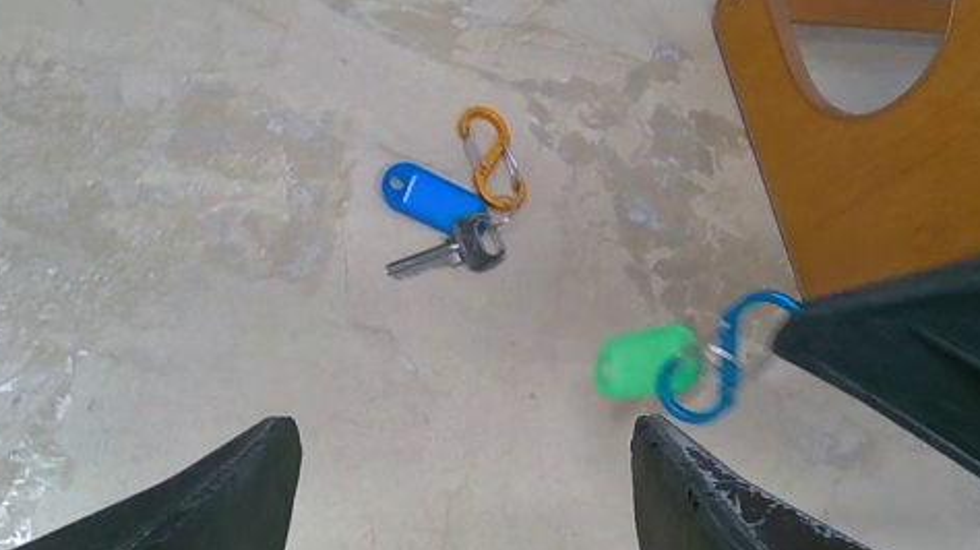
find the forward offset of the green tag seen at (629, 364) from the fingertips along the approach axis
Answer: roughly 12.8 cm
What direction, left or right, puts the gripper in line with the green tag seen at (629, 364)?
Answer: right
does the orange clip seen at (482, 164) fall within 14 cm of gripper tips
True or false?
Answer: false
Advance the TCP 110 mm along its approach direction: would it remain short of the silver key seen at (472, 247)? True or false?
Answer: true
